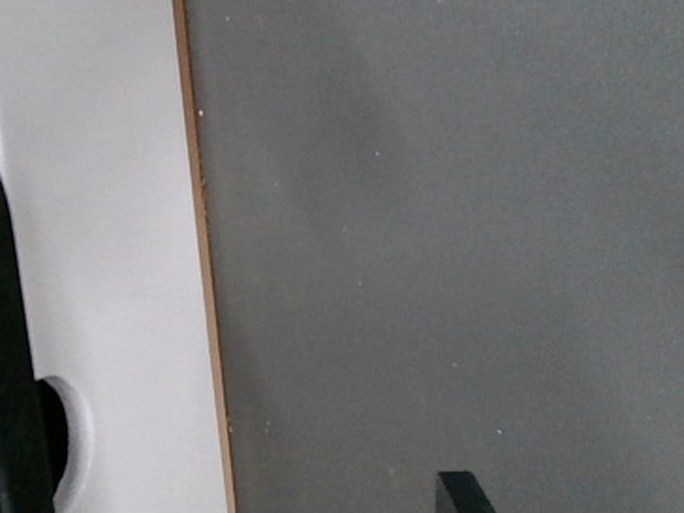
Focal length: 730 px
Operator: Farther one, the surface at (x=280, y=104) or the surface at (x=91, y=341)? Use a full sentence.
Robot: Of the surface at (x=280, y=104) and the surface at (x=91, y=341), the one sitting further away is the surface at (x=280, y=104).
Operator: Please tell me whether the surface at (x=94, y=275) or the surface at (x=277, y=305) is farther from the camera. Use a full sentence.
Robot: Between the surface at (x=94, y=275) and the surface at (x=277, y=305), the greater distance from the camera belongs to the surface at (x=277, y=305).
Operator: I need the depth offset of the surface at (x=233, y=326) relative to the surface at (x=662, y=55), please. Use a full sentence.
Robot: Subtracting the depth of the surface at (x=662, y=55) from that of the surface at (x=233, y=326) gives 2.2 inches.
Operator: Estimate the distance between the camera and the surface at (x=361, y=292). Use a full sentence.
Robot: The estimated depth of the surface at (x=361, y=292) from the camera is 10.8 inches.
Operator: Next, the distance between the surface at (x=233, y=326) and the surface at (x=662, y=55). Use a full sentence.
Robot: The straight-line distance between the surface at (x=233, y=326) and the surface at (x=662, y=55) is 7.0 inches.
